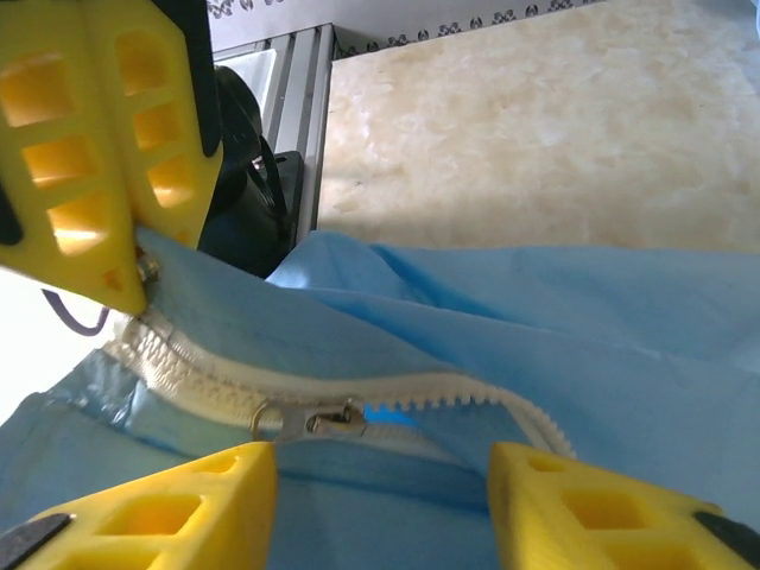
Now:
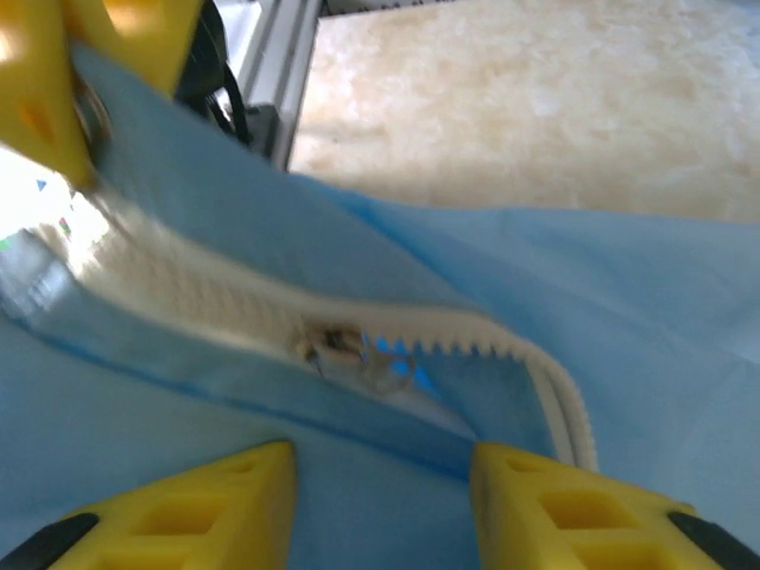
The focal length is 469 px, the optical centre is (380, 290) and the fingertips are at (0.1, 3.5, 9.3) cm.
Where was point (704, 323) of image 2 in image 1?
[706, 347]
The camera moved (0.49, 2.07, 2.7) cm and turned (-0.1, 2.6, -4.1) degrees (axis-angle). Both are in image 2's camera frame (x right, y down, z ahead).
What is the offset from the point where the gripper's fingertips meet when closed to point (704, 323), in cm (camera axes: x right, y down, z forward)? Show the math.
Match in image 1: (706, 347)
Lens distortion: small
With the camera's turn undone = (706, 347) rotated by (0.1, -2.6, 4.1) degrees = (671, 366)
Parallax in y = 366 - 323 = 43 px
Pixels from centre = 366 - 290 = 76 px
Depth = (focal length * move down - pixels from centre * move ahead) / parallax = (469 * 2.07 - 76 * 2.7) / 43 = (970.83 - 205.2) / 43 = 765.63 / 43 = 17.8 cm
Right of the camera ~ 12.5 cm
Down from the camera ~ 1.3 cm
Offset = (right, down, depth) - fingertips = (12.5, 1.3, 17.8) - (0.1, 3.5, 9.3) = (12.4, -2.2, 8.5) cm
Between the fingers? no
